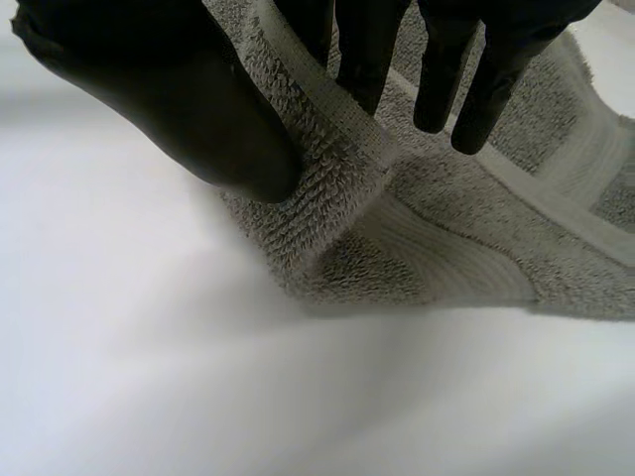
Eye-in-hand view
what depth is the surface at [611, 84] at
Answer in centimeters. 43.3
